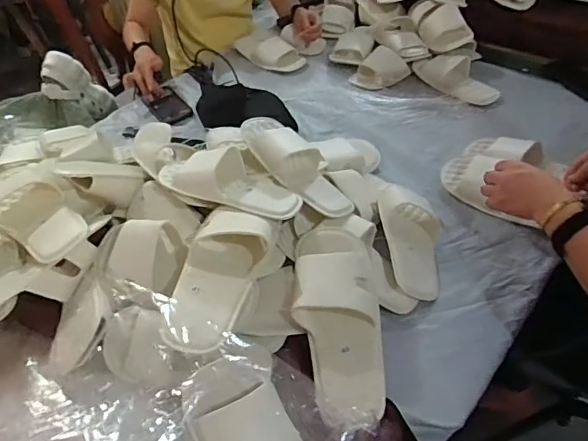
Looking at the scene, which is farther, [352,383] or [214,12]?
[214,12]

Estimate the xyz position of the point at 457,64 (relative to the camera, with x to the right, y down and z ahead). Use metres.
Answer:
(0.350, -0.335, 0.997)

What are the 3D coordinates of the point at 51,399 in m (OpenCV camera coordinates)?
(-0.298, 0.220, 0.571)

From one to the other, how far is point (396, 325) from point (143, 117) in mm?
736

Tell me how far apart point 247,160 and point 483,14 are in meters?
0.81

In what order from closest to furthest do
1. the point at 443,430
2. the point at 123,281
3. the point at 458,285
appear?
the point at 443,430 < the point at 123,281 < the point at 458,285

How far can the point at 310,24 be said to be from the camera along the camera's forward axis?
1.14 metres

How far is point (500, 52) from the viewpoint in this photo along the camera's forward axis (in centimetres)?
115.7

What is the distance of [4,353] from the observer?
66.5 cm

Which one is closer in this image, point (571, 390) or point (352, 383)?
point (352, 383)

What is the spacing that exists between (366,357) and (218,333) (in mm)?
199

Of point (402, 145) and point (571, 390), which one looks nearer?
point (571, 390)

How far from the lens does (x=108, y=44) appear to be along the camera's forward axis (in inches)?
55.47

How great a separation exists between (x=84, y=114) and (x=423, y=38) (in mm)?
873

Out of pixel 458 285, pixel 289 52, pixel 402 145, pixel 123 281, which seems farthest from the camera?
pixel 289 52

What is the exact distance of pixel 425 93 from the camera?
1023 mm

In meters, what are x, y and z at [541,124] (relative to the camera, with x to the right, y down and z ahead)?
(0.554, -0.215, 1.038)

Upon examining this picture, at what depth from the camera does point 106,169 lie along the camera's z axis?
73.0 cm

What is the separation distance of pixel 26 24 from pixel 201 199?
2.14m

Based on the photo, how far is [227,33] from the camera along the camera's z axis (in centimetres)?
128.5

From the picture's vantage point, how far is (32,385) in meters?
0.60

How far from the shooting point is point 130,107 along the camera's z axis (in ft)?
3.60

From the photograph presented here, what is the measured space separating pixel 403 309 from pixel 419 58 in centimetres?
63.2
